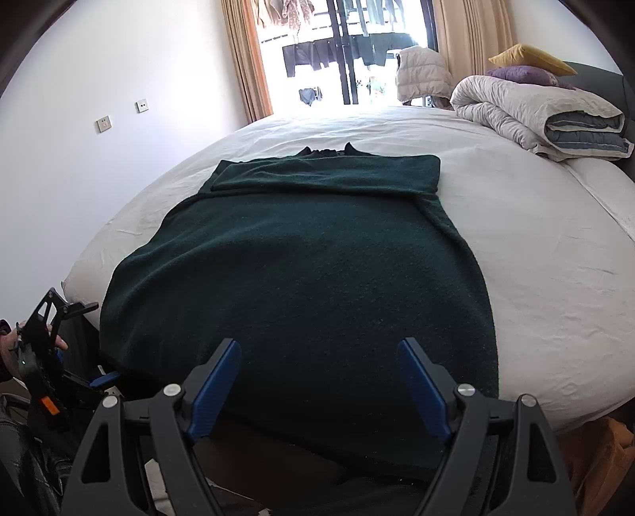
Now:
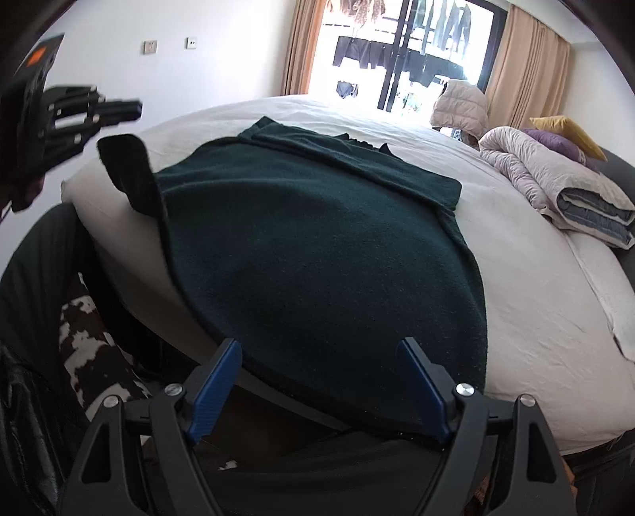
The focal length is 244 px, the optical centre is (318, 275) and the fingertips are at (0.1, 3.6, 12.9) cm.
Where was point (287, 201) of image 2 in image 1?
[244, 256]
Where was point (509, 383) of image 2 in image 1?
[532, 384]
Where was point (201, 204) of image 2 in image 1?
[169, 284]
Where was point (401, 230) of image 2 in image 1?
[373, 244]
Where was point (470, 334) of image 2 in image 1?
[471, 351]
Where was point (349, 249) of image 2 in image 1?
[313, 291]
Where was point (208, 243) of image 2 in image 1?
[181, 324]
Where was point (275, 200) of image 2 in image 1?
[233, 258]
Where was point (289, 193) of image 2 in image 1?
[245, 247]
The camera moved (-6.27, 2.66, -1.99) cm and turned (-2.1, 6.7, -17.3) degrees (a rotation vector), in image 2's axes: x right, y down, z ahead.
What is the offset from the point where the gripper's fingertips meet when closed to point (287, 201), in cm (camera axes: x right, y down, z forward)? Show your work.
In image 1: (244, 256)
Lens distortion: small
Corrected for the turn = (244, 256) rotated by (2.1, -6.7, 17.3) degrees = (222, 220)
Parallax in x = 222 − 287 = -65 px
Pixels from centre = 222 − 318 = -96 px
Depth = (focal length × move right − pixels from centre × move ahead) / parallax = (244 × (-6.27) − (-96) × (-1.99)) / (-65) = (-1529.88 − 191.04) / (-65) = -1720.92 / (-65) = 26.5 cm
Right of the camera ≈ -3.4 cm
Down from the camera ≈ -8.3 cm
From the fingertips = (right, down, depth) − fingertips = (-3.4, -8.3, 26.5) − (0.1, 3.6, 12.9) = (-3.5, -11.9, 13.6) cm
Would the fingertips close on that exact spot? no
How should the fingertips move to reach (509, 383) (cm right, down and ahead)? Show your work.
In image 1: (532, 384)
Lens distortion: too large to triangulate
Estimated depth ≈ 16.9 cm
Right of the camera ≈ 19.1 cm
Down from the camera ≈ 10.8 cm
From the fingertips = (right, down, depth) − fingertips = (19.1, 10.8, 16.9) − (0.1, 3.6, 12.9) = (19.0, 7.2, 4.0) cm
Would the fingertips close on that exact spot? no
